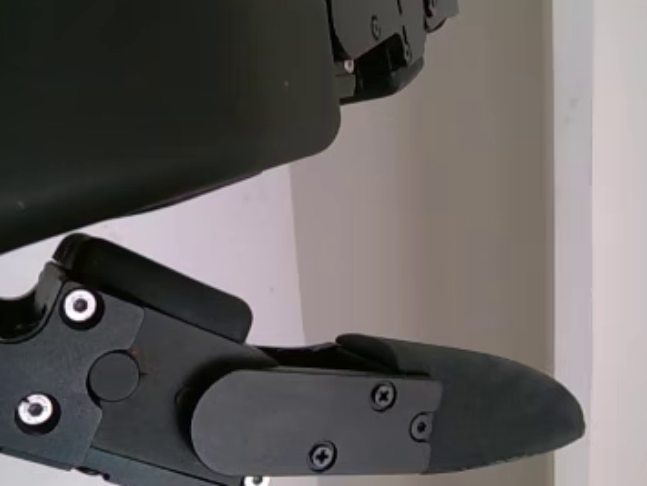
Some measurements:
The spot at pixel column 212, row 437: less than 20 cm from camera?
Yes.
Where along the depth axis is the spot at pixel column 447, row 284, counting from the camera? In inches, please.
I'd estimate 19.0 in.
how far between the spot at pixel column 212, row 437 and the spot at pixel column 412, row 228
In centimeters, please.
Somewhere around 41.0 cm.
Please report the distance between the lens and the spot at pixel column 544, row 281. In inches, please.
Estimated at 18.2 in.
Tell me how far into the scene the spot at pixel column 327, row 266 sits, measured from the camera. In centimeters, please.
Around 50.5 cm.
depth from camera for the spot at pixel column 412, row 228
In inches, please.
About 19.0 in.
